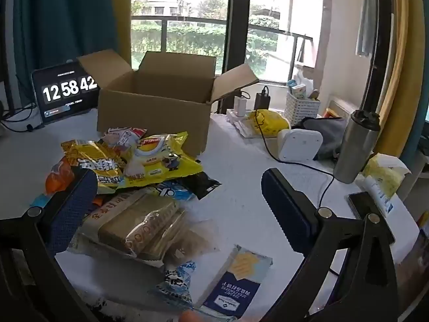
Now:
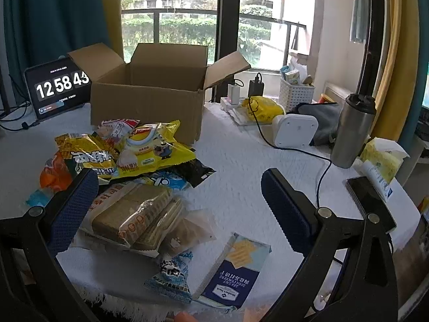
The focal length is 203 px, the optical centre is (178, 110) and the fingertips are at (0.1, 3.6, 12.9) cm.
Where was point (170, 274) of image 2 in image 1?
[173, 284]
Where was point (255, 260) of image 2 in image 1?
[257, 272]
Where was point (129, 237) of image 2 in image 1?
[135, 247]
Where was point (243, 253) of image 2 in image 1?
[245, 265]
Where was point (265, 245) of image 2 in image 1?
[267, 258]
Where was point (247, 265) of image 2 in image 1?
[249, 277]
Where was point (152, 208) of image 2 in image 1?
[158, 219]
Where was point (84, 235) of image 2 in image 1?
[87, 241]
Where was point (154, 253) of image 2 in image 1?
[158, 263]
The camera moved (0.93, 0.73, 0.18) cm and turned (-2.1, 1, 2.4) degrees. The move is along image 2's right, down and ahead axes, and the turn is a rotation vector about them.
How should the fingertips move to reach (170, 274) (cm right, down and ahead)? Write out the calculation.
Match in image 1: (173, 284)
Lens distortion: too large to triangulate
Depth: about 17.3 cm
Right of the camera: about -0.9 cm
Down from the camera: about 18.5 cm
From the fingertips = (right, down, depth) - fingertips = (-0.9, 18.5, 17.3) - (0.1, 3.6, 12.9) = (-1.0, 14.9, 4.4) cm
Between the fingers? no
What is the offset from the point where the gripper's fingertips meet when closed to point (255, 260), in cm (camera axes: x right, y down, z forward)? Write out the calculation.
Match in image 1: (257, 272)
Lens distortion: too large to triangulate
Depth: about 19.2 cm
Right of the camera: about 9.8 cm
Down from the camera: about 19.1 cm
From the fingertips = (right, down, depth) - fingertips = (9.8, 19.1, 19.2) - (0.1, 3.6, 12.9) = (9.7, 15.5, 6.3) cm
Between the fingers? no
